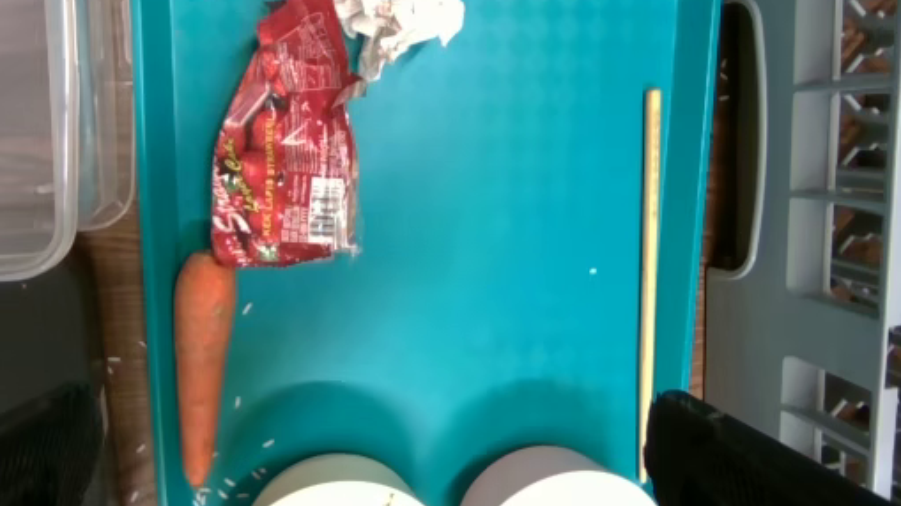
Input: A vertical line starts at the photo's centre and slides sideways. To cross the chopstick located at 650,227 before reaching a side edge, which way should it slide, right or left?
[A] right
[B] left
Output: [A] right
Input: To move the snack wrapper located at 285,161 onto the spot of the chopstick located at 650,227 by the shortest path, which way does it go in the image, right or left?
[A] right
[B] left
Output: [A] right
Input: Sharing only one half of the picture, left or right, which half would mostly leave out the snack wrapper located at 285,161?
[A] right
[B] left
Output: [A] right
Input: One statement says the carrot located at 206,280 is right of the image centre; another says it is left. Which should be rejected, the first or the second?
[A] the first
[B] the second
Output: [A] the first
